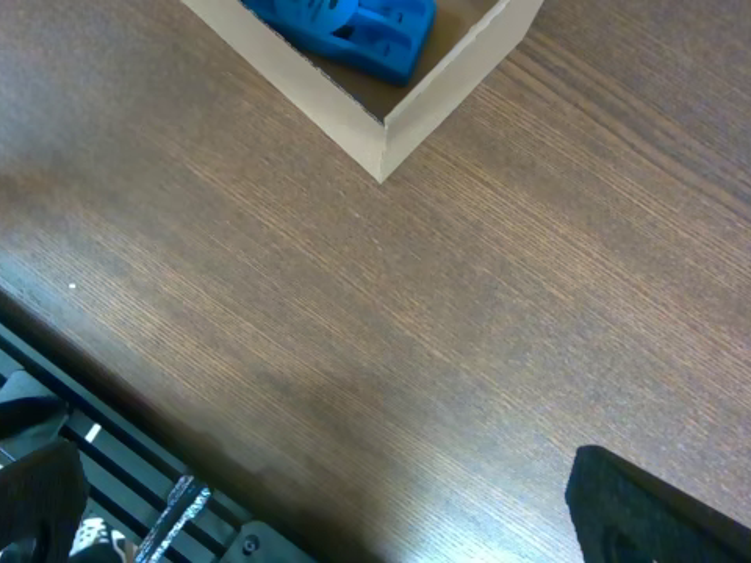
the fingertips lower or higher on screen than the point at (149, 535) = higher
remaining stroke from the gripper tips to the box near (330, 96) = 20.8 cm
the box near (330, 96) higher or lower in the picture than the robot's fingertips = higher
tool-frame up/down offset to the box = 4.9 cm up
